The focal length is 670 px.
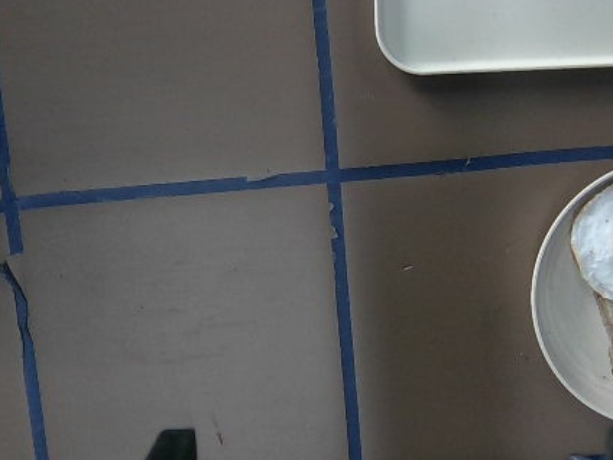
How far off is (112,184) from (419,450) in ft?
1.013

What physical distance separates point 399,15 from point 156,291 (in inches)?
10.71

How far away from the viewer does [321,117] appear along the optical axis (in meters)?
0.490

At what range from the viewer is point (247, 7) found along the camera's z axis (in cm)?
48.2

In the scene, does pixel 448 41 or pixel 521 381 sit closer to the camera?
pixel 448 41

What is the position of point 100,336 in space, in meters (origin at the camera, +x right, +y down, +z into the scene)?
(-0.155, 0.080, 0.519)

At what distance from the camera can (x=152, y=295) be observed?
1.684 feet

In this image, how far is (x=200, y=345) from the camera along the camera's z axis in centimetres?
51.7

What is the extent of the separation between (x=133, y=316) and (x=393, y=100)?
0.253 metres

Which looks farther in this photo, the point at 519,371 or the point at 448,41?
the point at 519,371

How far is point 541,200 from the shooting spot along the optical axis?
1.611 feet

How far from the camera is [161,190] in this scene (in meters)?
0.503

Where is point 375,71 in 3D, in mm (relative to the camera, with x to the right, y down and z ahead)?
(50, -116, 484)

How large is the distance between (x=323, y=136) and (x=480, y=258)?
149 millimetres

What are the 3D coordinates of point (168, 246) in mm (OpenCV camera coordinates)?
(-103, 12, 508)

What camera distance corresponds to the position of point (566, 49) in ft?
1.557

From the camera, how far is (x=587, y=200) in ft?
1.566

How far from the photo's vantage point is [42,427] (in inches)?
20.88

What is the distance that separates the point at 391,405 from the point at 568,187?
0.213 meters

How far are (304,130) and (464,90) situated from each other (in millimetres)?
122
